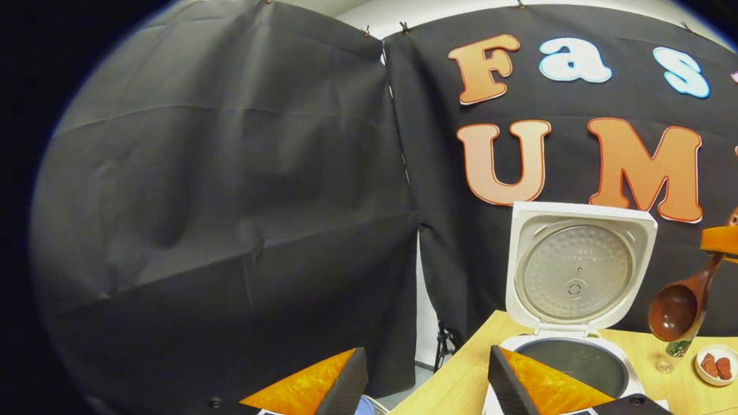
**Who's closer to the camera, the spot at (274, 398) or the dark inner pot at pixel (573, 361)?**
The spot at (274, 398)

**Which one is closer up, the spot at (240, 230) or the spot at (504, 170)?**
The spot at (240, 230)

**the spot at (586, 84) further than 22 cm from cam**
Yes

